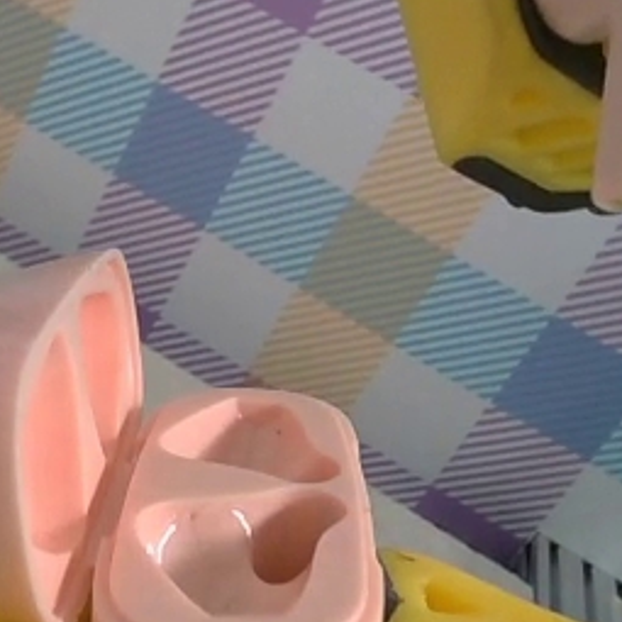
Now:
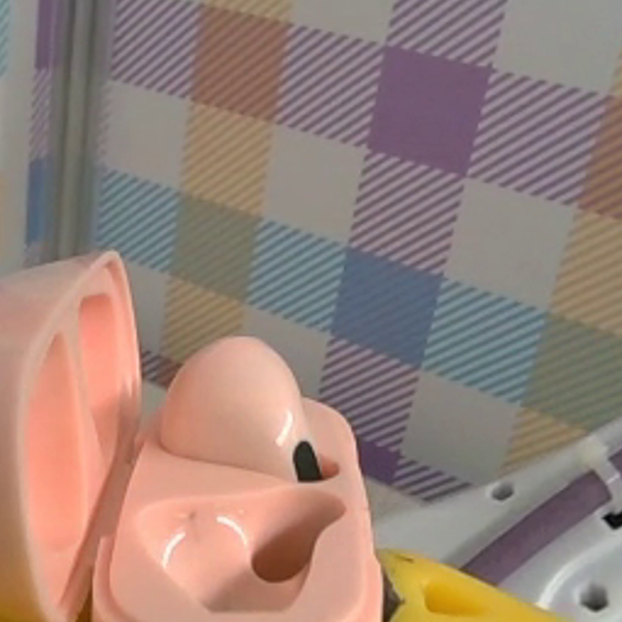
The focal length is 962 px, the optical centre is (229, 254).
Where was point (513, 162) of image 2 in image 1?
[359, 30]
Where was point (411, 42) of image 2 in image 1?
out of view
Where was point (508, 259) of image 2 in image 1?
[326, 133]
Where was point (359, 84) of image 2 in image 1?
out of view
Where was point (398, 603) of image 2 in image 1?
on the gripper
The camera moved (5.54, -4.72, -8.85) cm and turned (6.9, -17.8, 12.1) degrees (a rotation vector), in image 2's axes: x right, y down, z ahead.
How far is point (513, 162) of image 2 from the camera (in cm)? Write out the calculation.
Same point in image 1: (359, 30)
Lens distortion: small
With the camera's turn undone = (359, 30) rotated by (-6.9, 17.8, -12.1) degrees = (635, 79)
Parallax in x = 635 − 513 = 122 px
Pixels from centre = 635 − 229 = 406 px
Depth = (focal length × move right − pixels from centre × move ahead) ÷ parallax = (962 × 5.54 − 406 × (-8.85)) ÷ 122 = (5329.48 − (-3593.1)) ÷ 122 = 8922.58 ÷ 122 = 73.1 cm
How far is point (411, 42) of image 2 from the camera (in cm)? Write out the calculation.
Same point in image 1: out of view, so can't triangulate
Depth ≈ 76.0 cm
